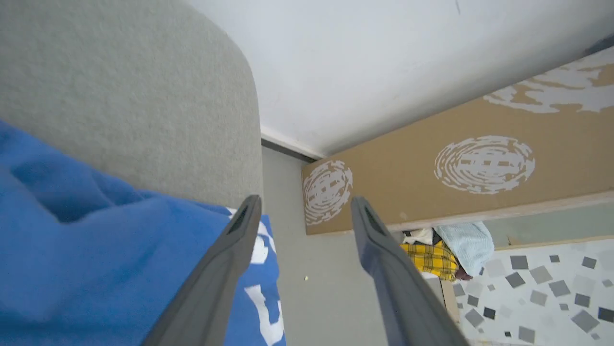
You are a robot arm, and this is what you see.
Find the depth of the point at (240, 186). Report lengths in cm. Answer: Roughly 22.3 centimeters
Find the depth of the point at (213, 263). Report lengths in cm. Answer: Roughly 7.2 centimeters
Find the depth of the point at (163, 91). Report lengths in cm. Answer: Roughly 19.1 centimeters
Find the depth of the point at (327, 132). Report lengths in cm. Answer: Roughly 59.9 centimeters
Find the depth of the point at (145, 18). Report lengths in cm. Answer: Roughly 20.0 centimeters
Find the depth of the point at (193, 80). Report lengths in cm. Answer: Roughly 21.8 centimeters
